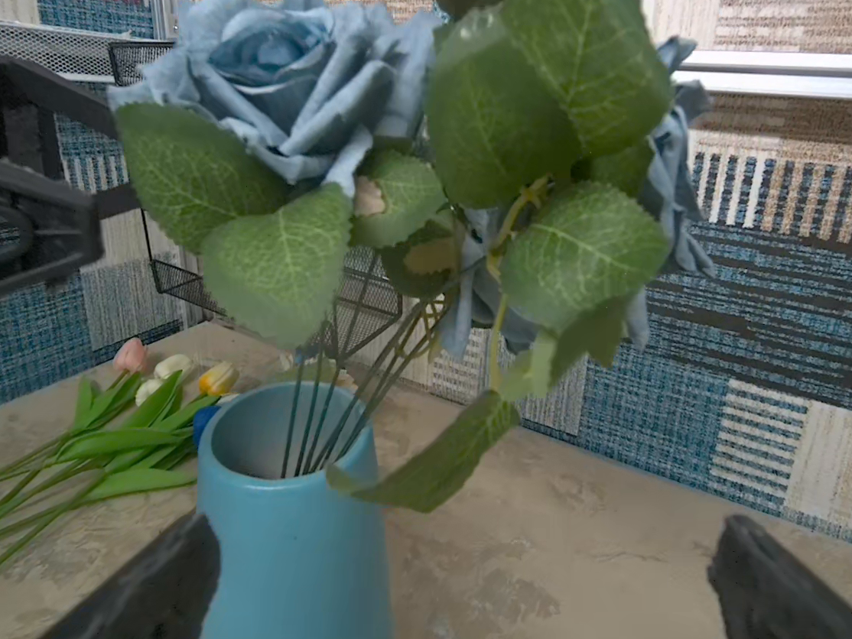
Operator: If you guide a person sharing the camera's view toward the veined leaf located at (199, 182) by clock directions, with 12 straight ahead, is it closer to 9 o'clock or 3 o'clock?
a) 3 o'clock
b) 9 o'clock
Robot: b
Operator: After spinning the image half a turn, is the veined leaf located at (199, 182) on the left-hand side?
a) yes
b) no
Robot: b
